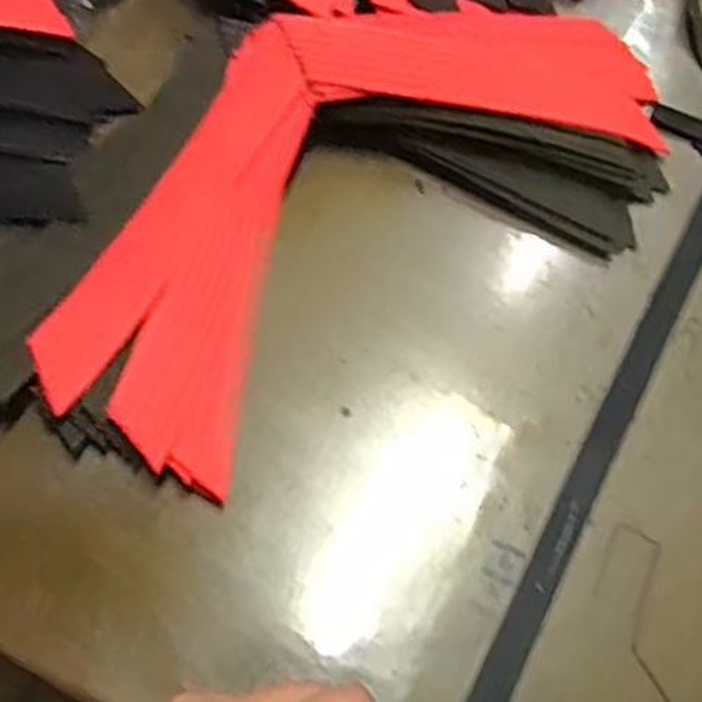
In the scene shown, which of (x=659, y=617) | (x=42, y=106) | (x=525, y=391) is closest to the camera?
(x=659, y=617)

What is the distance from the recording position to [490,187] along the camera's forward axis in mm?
425

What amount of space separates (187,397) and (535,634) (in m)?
0.180

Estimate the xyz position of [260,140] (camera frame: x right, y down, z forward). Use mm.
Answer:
(-44, -101, 393)

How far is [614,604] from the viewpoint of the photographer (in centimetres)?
35.2

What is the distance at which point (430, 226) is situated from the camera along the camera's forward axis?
42.1 centimetres

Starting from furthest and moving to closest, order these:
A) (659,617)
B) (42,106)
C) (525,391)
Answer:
(42,106) → (525,391) → (659,617)

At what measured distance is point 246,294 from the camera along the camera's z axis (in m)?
0.390

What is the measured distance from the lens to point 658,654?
345 mm

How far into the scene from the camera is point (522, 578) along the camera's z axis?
35.5 cm

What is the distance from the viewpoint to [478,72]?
42.1 cm

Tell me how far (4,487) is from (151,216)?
0.139m

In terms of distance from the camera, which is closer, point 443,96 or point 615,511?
point 615,511

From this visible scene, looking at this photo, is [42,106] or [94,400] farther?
[42,106]

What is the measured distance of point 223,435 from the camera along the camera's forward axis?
0.364m

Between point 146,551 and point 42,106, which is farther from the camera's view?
point 42,106

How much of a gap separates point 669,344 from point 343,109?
197mm

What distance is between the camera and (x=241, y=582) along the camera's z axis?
348 millimetres

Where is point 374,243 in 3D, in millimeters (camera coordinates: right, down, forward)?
(12, -55, 414)

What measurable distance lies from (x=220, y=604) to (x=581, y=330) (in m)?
0.211

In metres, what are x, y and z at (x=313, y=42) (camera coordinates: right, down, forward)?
(-0.019, -0.151, 0.398)

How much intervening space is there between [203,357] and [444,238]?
0.450 ft

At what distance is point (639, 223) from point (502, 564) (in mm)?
189
